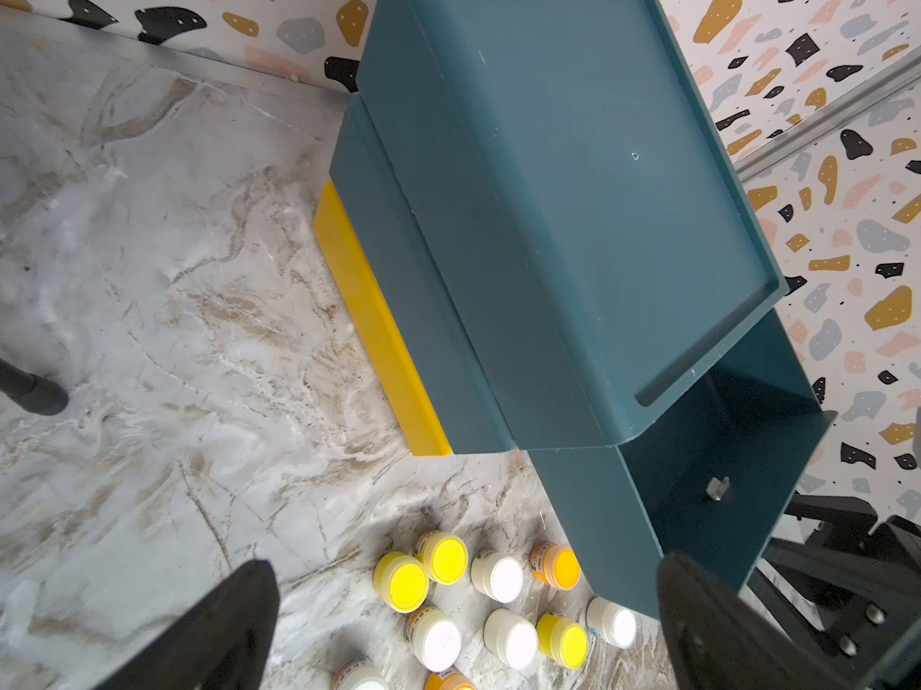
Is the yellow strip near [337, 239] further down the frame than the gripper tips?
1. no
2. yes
1
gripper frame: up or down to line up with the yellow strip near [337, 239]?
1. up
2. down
1
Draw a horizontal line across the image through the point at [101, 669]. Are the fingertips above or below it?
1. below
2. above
2
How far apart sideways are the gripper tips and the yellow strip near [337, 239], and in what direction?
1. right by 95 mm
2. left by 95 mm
2
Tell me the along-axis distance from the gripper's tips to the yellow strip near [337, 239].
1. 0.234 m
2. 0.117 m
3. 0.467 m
1
